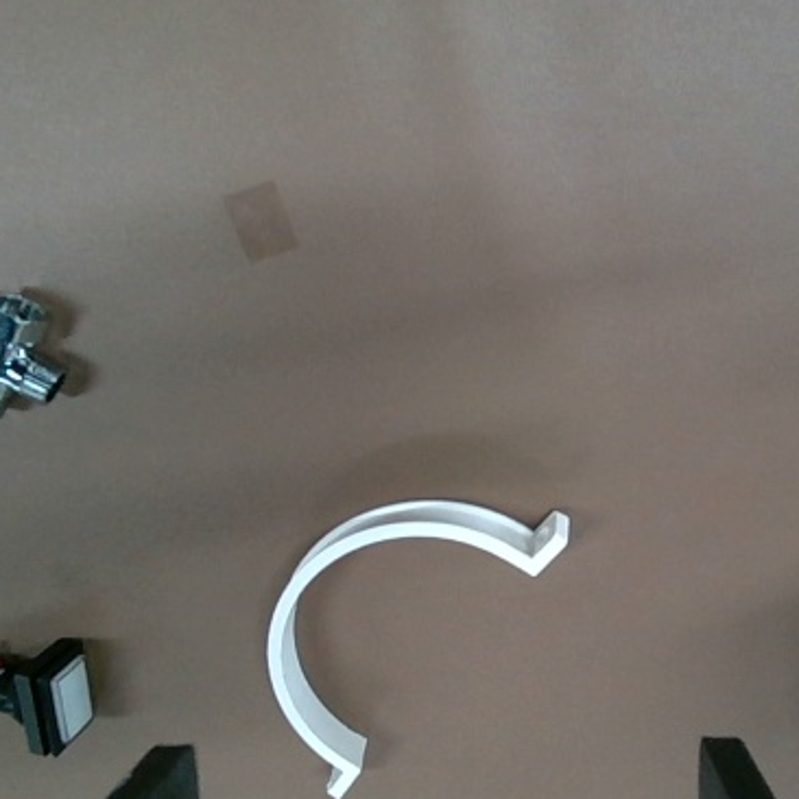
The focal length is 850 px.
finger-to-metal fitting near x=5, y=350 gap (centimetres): 31.3
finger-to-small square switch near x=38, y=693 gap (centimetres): 34.2
